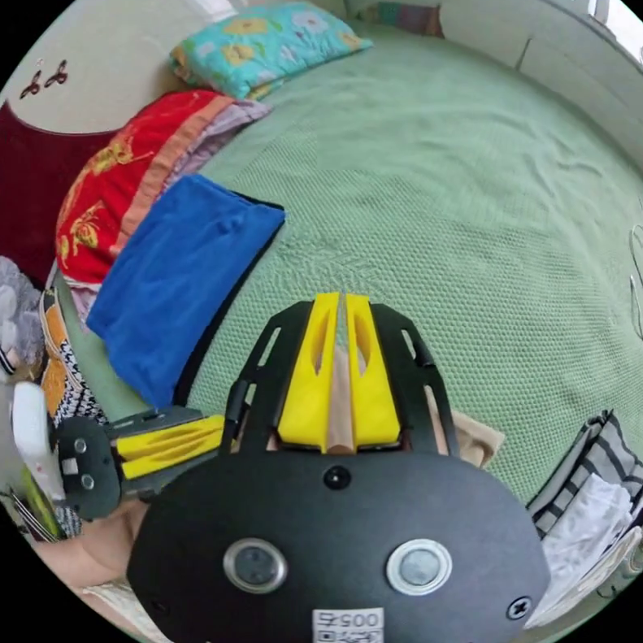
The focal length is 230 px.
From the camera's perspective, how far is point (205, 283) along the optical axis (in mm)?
246

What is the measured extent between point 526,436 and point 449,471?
0.25 meters

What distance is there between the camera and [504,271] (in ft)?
0.67

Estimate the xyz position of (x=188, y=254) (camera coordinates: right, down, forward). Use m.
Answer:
(-0.177, -0.085, 0.264)

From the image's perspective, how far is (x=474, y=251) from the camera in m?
0.22

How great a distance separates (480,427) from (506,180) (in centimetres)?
33.9

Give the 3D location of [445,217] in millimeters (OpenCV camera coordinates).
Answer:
(148, -124, 227)

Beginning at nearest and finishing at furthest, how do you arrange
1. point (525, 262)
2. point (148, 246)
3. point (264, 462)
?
point (264, 462)
point (525, 262)
point (148, 246)

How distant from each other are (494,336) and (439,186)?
0.660 ft

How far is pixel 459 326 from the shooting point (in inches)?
8.11

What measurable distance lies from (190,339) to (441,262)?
29.2 centimetres

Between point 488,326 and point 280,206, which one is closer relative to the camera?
point 488,326

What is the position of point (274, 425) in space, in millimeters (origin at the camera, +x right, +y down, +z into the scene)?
(-15, 31, 64)

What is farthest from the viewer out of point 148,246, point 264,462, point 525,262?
point 148,246

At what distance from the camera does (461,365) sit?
0.654ft

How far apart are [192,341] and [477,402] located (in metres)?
0.31

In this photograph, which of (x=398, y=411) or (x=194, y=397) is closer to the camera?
(x=398, y=411)

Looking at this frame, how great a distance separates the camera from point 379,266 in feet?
0.77

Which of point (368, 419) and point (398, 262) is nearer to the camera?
point (368, 419)

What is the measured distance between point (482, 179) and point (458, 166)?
0.04m

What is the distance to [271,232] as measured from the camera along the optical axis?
0.25 metres

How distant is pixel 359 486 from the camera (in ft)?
0.15

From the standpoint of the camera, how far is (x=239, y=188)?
30.4cm
